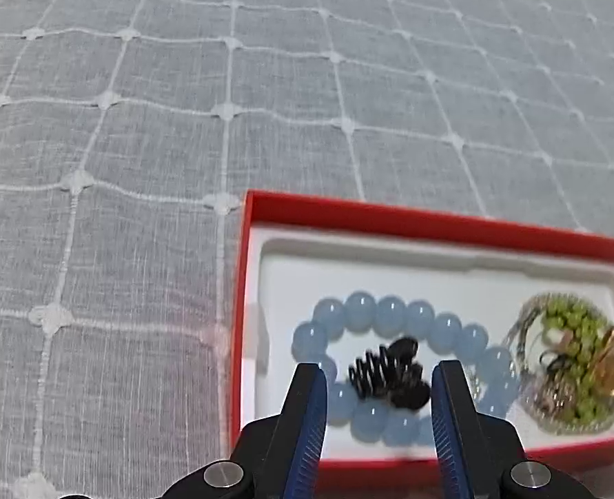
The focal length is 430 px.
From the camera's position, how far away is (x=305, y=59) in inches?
13.00

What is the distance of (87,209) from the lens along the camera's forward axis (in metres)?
0.225

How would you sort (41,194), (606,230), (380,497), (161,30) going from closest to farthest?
(380,497), (41,194), (606,230), (161,30)

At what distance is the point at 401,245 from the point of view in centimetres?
19.1

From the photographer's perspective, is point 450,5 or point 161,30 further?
point 450,5

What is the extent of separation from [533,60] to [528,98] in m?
0.085

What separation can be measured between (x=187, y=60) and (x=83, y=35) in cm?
8.4

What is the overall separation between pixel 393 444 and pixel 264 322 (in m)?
0.059

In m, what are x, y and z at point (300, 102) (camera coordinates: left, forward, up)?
(0.006, 0.301, 0.089)

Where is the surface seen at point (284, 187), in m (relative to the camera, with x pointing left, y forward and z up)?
(0.011, 0.256, 0.031)

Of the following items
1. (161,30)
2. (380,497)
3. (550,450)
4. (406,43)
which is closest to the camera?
(550,450)

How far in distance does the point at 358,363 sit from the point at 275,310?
35 millimetres

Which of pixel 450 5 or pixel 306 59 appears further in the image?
pixel 450 5

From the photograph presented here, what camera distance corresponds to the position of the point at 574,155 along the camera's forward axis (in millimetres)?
336

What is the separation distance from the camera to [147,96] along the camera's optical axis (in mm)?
279

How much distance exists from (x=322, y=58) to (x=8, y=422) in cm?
29.0

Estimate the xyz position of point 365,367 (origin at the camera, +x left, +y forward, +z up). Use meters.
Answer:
(-0.018, 0.158, -0.038)

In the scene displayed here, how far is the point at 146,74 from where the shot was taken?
0.291 meters

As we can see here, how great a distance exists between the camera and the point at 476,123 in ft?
1.081

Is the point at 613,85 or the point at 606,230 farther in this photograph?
the point at 613,85

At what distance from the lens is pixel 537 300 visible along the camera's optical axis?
0.195m

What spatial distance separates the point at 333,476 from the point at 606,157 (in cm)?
33.3

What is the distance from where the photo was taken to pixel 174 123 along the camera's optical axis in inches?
10.68
